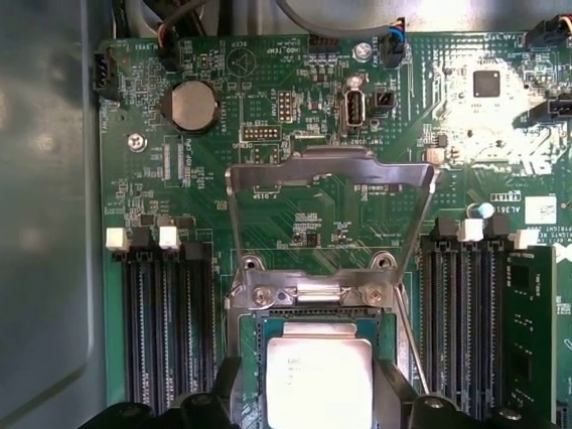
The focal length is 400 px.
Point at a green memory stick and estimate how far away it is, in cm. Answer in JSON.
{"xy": [529, 332], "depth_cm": 14.5}
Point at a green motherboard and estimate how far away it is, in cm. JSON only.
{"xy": [297, 217], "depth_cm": 16.7}
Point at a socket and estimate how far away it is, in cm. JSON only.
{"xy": [247, 332], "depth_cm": 16.5}
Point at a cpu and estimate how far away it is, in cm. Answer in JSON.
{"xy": [317, 392], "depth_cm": 16.0}
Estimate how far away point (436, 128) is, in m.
0.165
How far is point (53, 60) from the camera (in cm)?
13.8
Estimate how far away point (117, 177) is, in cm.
16.7
